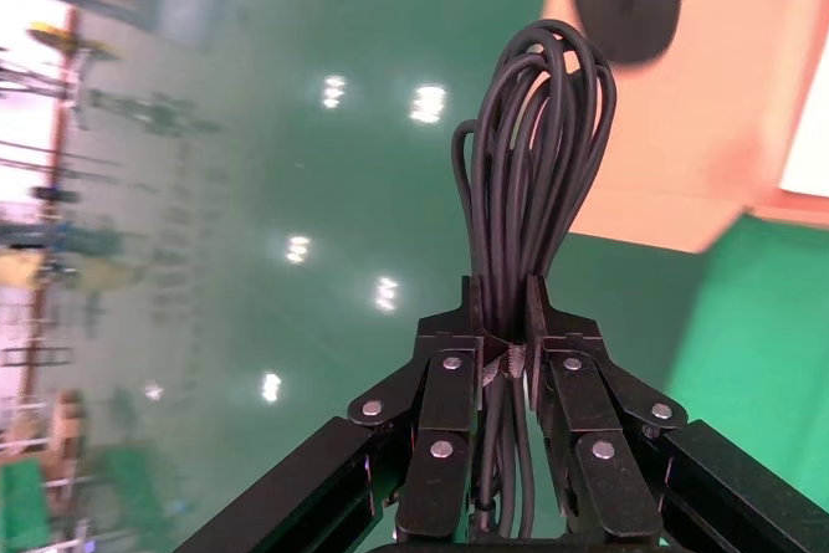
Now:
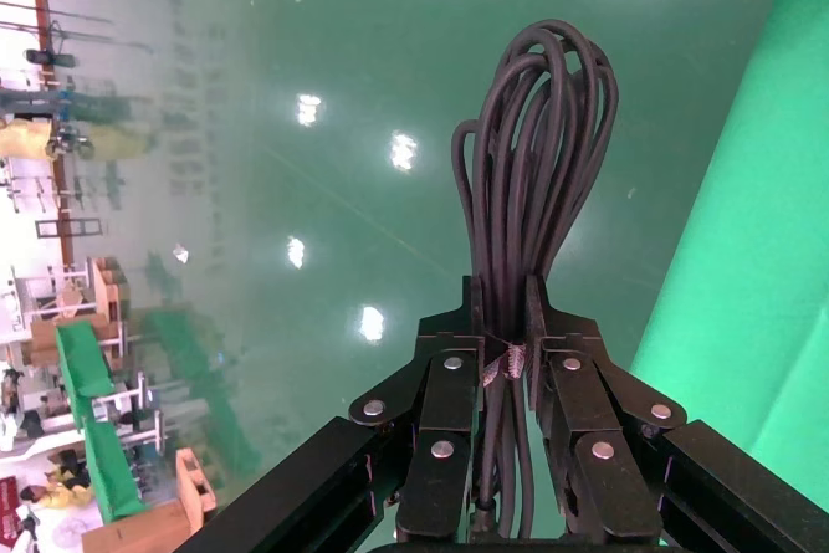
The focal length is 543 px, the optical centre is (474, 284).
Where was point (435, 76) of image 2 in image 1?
[416, 236]
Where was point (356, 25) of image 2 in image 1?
[346, 188]
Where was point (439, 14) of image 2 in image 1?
[421, 184]
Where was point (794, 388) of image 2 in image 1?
out of view
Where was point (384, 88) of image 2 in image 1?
[369, 243]
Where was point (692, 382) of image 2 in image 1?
out of view
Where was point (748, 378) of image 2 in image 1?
out of view
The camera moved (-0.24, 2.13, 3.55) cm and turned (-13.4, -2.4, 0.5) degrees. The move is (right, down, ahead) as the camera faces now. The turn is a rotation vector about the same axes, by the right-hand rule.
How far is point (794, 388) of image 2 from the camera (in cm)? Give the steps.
In image 1: out of view, so can't triangulate
Estimated depth ≈ 37.1 cm
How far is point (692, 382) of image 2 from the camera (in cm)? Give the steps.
In image 1: out of view, so can't triangulate
Estimated depth ≈ 42.5 cm
